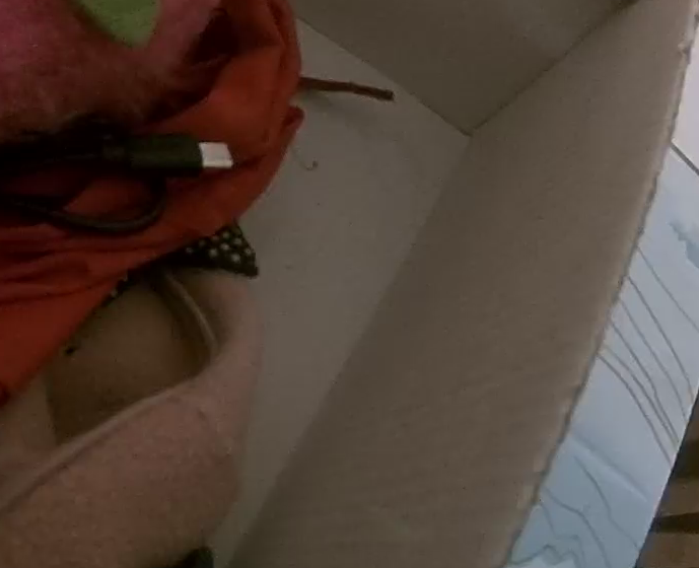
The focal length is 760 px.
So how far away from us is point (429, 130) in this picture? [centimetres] 21.4 centimetres
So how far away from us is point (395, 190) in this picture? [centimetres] 20.2 centimetres
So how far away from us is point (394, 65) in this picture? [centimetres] 21.2 centimetres
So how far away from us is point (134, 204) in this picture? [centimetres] 14.1 centimetres
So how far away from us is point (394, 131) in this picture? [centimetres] 20.9 centimetres
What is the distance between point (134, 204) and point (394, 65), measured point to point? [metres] 0.101 metres
